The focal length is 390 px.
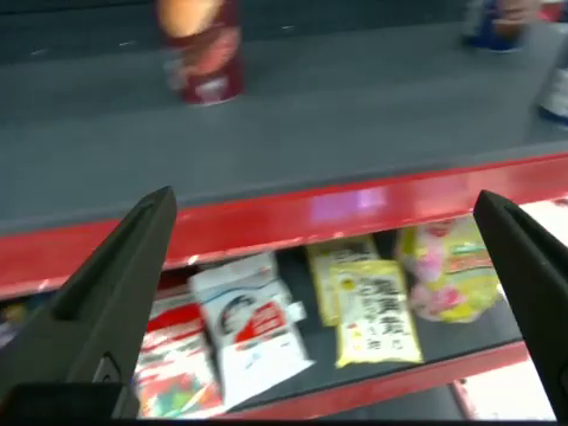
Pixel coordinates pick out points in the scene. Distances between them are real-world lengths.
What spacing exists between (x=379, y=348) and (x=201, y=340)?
0.915 feet

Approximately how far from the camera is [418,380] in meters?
0.613

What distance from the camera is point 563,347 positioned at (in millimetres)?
83

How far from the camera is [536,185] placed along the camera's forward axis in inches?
12.24

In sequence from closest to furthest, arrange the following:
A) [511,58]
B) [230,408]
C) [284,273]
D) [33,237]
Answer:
1. [33,237]
2. [511,58]
3. [230,408]
4. [284,273]

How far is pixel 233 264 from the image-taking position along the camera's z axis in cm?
67.5

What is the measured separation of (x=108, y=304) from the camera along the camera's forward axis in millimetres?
85

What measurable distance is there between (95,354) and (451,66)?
45.6 centimetres

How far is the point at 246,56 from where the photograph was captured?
1.520ft

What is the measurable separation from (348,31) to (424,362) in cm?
50.8

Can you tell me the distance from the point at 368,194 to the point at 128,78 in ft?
1.010

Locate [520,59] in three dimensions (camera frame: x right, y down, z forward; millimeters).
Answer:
(270, -175, 434)

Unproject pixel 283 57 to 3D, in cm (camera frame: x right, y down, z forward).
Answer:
(0.0, -18.2, 45.8)

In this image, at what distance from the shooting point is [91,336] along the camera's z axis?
7.7 cm

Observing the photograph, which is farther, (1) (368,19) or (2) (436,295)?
(2) (436,295)

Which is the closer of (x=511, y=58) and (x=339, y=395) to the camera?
(x=511, y=58)

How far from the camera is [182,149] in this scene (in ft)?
1.070

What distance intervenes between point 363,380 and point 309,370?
0.085 meters

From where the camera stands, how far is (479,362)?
0.626 metres

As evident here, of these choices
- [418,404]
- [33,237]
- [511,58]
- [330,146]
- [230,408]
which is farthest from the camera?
[418,404]

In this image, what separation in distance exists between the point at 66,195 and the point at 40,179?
37mm

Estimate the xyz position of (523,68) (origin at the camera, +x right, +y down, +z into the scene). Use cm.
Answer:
(26.4, -15.9, 41.7)

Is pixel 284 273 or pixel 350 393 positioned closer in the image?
pixel 350 393
